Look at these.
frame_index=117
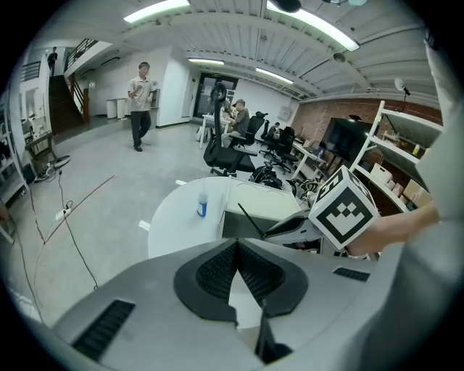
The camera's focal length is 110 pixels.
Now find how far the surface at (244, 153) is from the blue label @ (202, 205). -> 0.78 m
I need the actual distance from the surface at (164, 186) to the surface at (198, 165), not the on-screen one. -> 0.71 m
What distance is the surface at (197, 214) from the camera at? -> 0.29 m
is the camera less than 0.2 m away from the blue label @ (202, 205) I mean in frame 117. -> no
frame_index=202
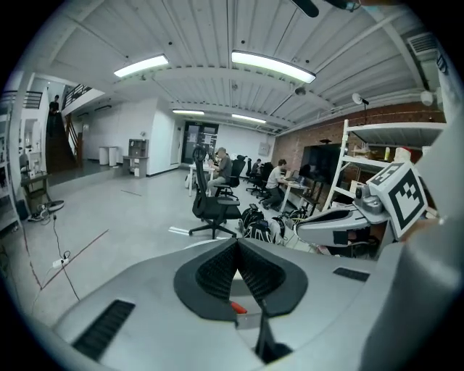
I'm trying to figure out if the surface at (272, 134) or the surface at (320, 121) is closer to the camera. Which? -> the surface at (320, 121)
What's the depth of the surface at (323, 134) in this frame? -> 2.17 m
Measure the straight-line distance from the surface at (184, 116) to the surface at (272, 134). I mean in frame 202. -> 4.35 m
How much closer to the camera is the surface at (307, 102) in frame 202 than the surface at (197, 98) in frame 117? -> 2.21 m
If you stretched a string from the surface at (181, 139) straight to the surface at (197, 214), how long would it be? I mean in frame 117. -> 2.90 m
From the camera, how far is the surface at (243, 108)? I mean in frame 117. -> 1.95 m
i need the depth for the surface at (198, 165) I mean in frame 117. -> 1.78 m
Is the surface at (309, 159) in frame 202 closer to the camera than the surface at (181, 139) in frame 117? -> yes
